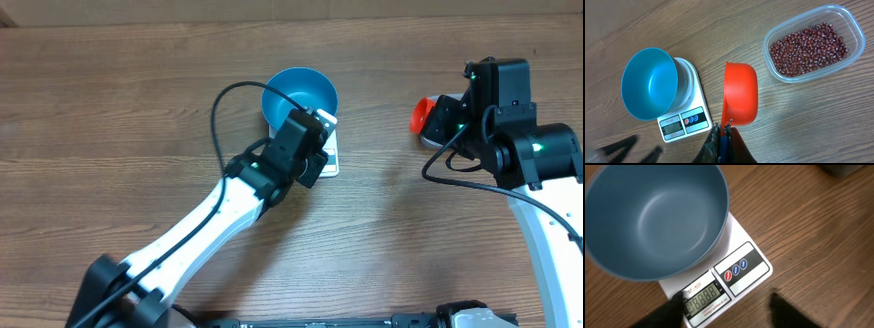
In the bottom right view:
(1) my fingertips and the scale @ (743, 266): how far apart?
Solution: 126mm
